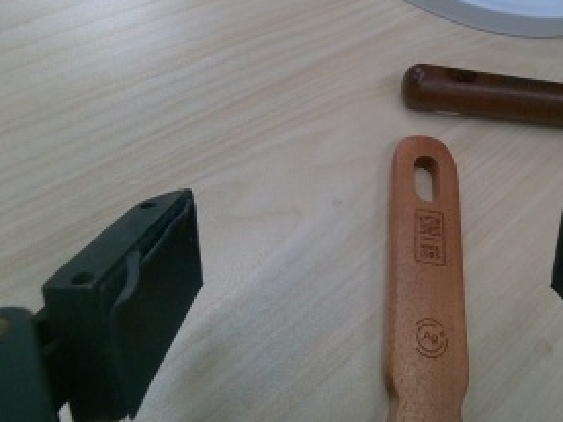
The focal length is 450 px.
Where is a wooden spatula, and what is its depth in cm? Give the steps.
Pixel: (424, 287)
Edges: (390, 282), (463, 282)
Size in pixels = 463 - 390 = 73 px
Physical size: about 2.5 cm
Depth = focal length * physical size / size in pixels = 450 * 2.5 / 73 = 15.4 cm
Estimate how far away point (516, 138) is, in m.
0.194
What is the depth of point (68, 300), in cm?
6.1
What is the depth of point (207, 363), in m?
0.129
